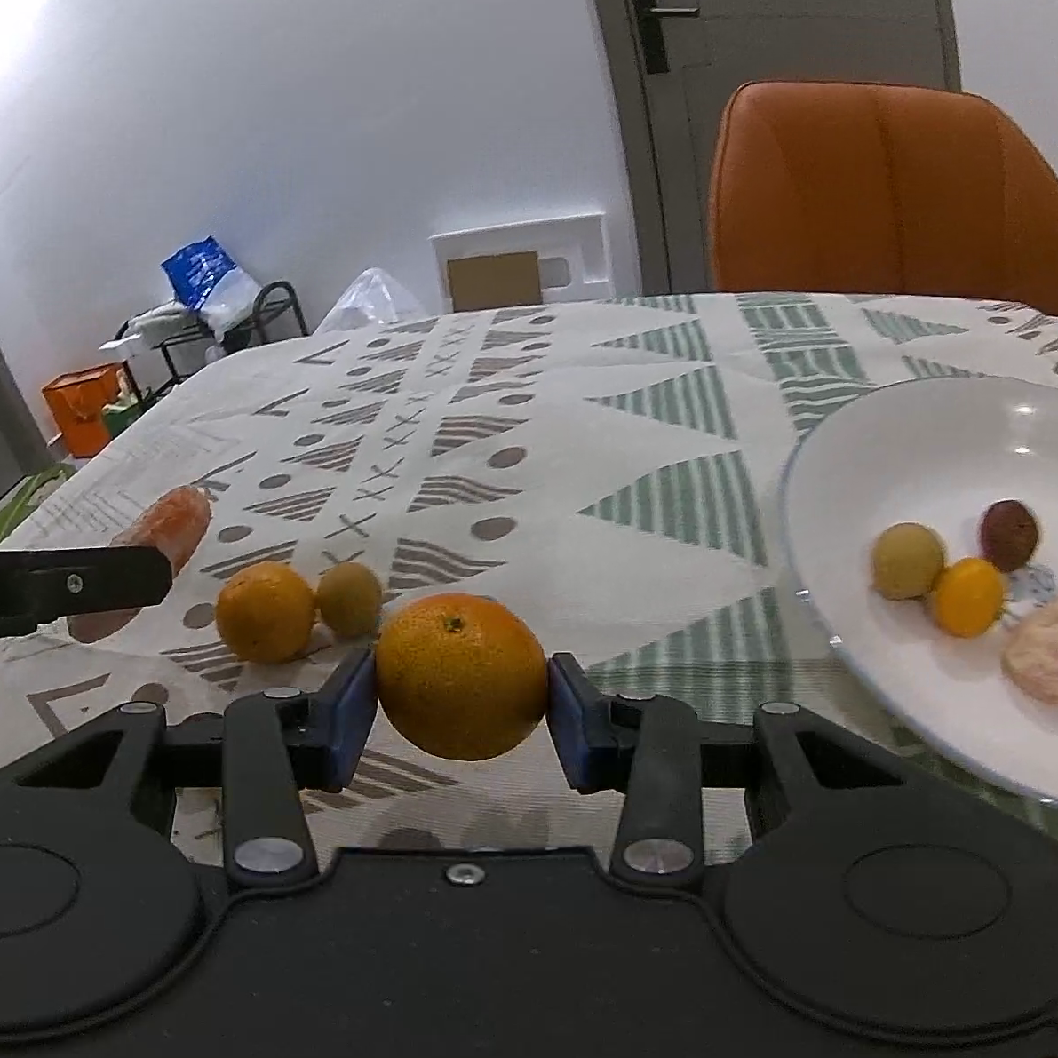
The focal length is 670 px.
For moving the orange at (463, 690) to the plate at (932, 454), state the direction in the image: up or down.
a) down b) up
b) up
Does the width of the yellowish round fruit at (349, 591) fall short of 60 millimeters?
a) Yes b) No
a) Yes
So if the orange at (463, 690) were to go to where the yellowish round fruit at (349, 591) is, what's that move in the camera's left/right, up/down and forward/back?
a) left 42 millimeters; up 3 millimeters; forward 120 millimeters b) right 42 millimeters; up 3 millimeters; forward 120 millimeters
a) left 42 millimeters; up 3 millimeters; forward 120 millimeters
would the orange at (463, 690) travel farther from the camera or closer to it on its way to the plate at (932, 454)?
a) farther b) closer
a) farther
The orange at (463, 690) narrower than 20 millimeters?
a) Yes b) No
b) No
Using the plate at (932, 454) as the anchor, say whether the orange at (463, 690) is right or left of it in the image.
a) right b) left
b) left
